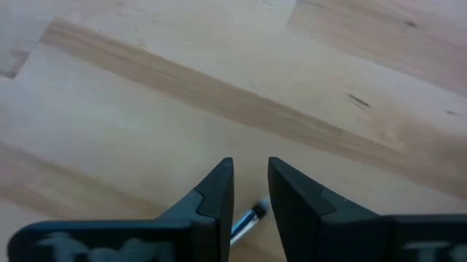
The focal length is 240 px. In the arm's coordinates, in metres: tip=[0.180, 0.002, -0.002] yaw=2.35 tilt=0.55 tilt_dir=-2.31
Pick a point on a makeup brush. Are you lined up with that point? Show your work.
Makeup brush: pixel (246, 219)
Spot straight below the gripper: (253, 169)
Gap right in the picture: about -0.004 m
Gap up in the picture: about -0.024 m
Picture right, in the arm's axes = (cos(yaw), sin(yaw)) = (cos(2.35), sin(2.35)) = (-0.703, 0.711)
Picture up, in the arm's axes = (-sin(yaw), cos(yaw)) = (-0.711, -0.703)
Move = gap right * picture right + gap up * picture up = -0.004 * (-0.703, 0.711) + (-0.024) * (-0.711, -0.703) = (0.020, 0.014) m
Target = tip + move = (0.180, 0.002) + (0.020, 0.014) = (0.200, 0.016) m
Length of the move = sqrt(0.020^2 + 0.014^2) = 0.024 m
Lined up (within 0.02 m)? 0.024 >= 0.02, so no
